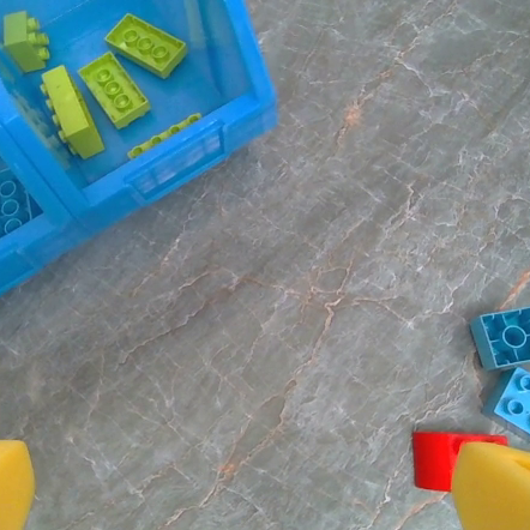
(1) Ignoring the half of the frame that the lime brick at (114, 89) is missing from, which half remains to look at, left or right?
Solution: left
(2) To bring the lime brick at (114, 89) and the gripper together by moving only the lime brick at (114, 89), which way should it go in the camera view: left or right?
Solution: right
